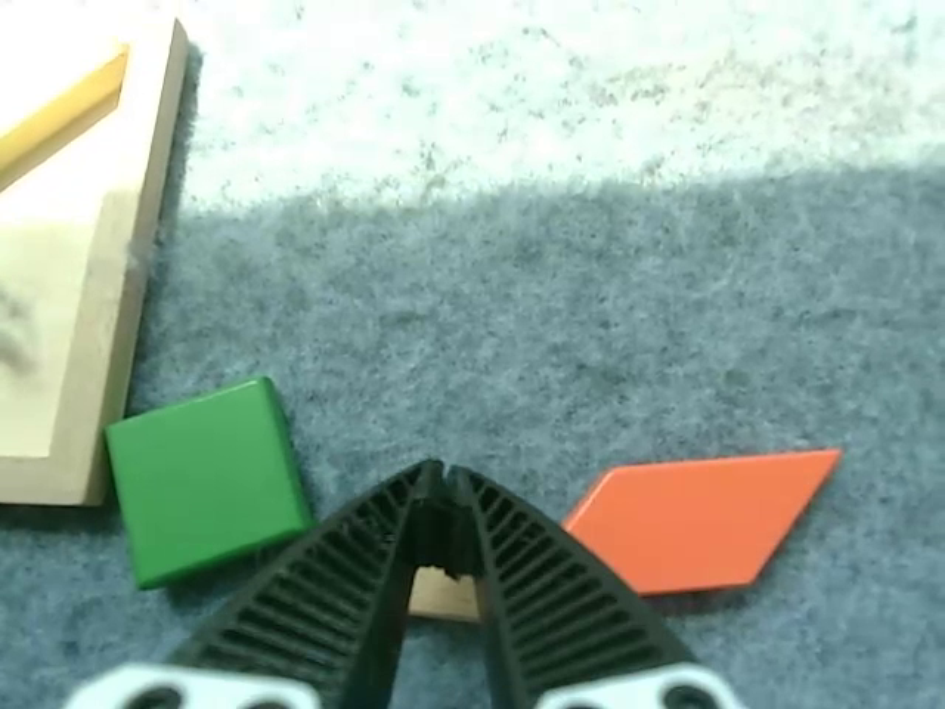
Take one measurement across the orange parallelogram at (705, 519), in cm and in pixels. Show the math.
True span ≈ 2.5 cm
Edges: (700, 460), (711, 590)
Span in the image = sqrt((711 - 700)^2 + (590 - 460)^2) = 130 px
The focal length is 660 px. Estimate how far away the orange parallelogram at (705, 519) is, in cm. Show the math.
Depth = focal length * true span / span in the image = 660 * 2.5 / 130 = 12.7 cm
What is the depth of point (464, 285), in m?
0.156
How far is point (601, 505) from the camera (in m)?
0.134
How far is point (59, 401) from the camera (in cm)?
14.1
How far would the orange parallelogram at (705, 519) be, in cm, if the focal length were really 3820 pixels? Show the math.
Depth = focal length * true span / span in the image = 3820 * 2.5 / 130 = 73.5 cm
